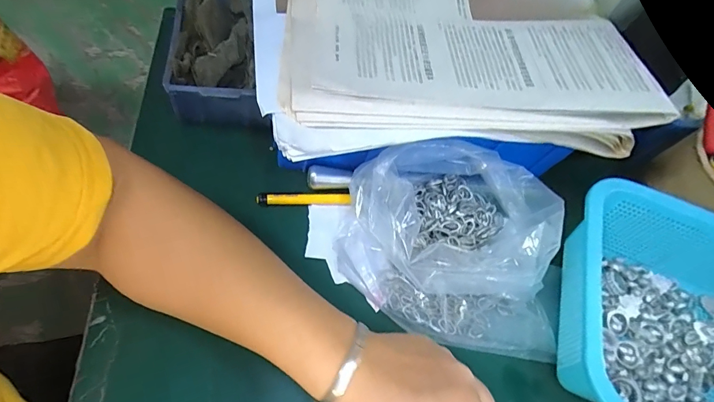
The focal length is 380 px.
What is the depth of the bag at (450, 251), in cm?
31.0
